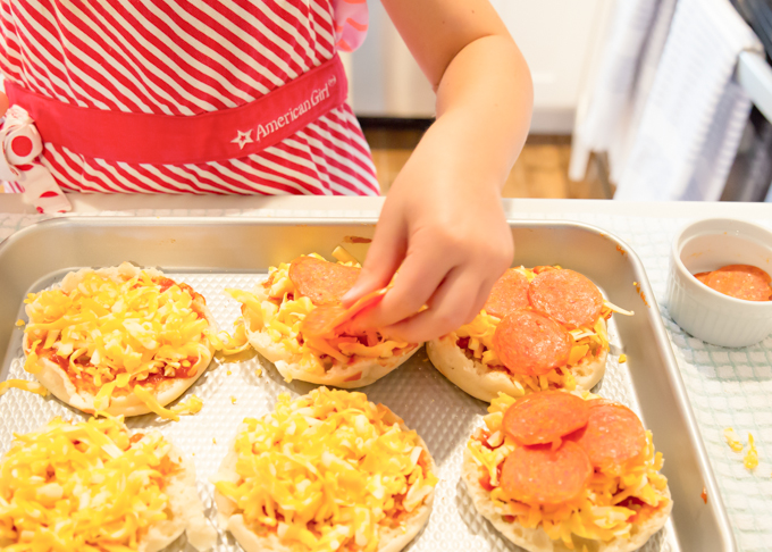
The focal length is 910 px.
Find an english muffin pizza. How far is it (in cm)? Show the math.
Location: (529, 337)
Endpoints: (436, 367), (624, 310)
Size in pixels = sqrt((624 - 436)**2 + (367 - 310)**2) = 196 px
True size ~ 9.5 cm
Depth = focal length * true size / size in pixels = 910 * 9.5 / 196 = 44.1 cm
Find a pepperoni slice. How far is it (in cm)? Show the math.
Location: (546, 474)
Endpoints: (501, 479), (592, 468)
Size in pixels = sqrt((592 - 501)**2 + (479 - 468)**2) = 92 px
True size ~ 3.9 cm
Depth = focal length * true size / size in pixels = 910 * 3.9 / 92 = 38.6 cm
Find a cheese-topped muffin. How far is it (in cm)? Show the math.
Location: (117, 340)
Endpoints: (24, 340), (212, 335)
Size in pixels = sqrt((212 - 24)**2 + (340 - 335)**2) = 188 px
True size ~ 9.1 cm
Depth = focal length * true size / size in pixels = 910 * 9.1 / 188 = 44.0 cm
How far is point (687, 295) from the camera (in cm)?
44.6
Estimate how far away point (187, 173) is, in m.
0.498
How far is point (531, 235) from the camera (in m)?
0.491
